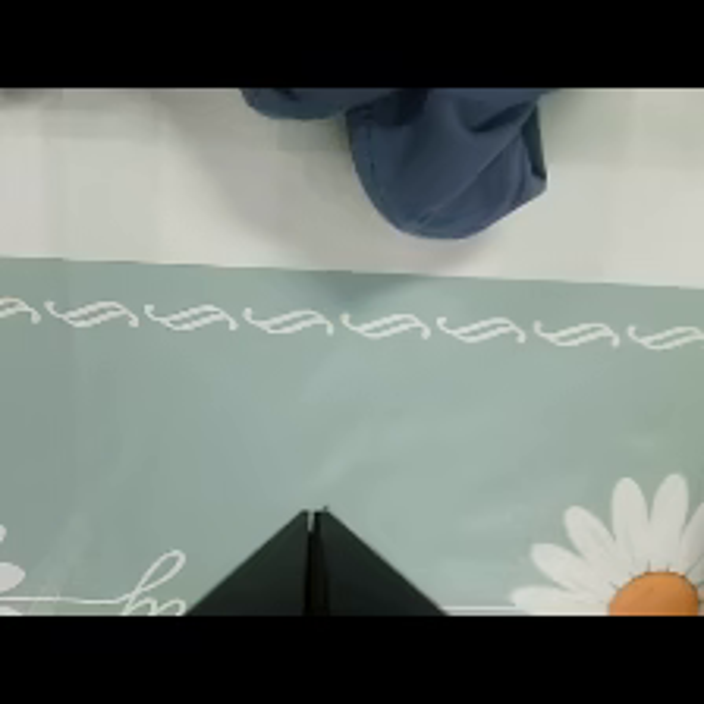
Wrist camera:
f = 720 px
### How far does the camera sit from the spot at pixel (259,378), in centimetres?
The depth is 27.7 cm.

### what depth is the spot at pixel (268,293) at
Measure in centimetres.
Its depth is about 26.7 cm.

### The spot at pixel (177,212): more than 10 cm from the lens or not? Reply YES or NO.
YES

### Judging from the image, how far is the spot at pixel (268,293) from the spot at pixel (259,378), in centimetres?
Somewhere around 3.3 cm.

